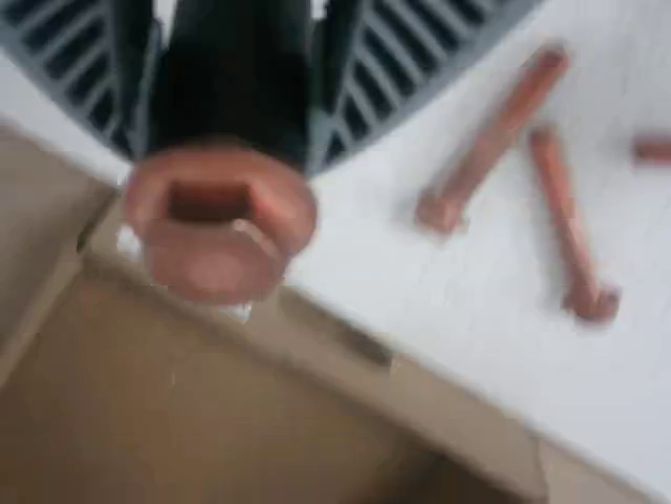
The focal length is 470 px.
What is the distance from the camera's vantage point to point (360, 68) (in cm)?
9.9

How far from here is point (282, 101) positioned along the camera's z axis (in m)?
0.110

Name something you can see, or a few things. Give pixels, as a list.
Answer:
- cardboard box (210, 420)
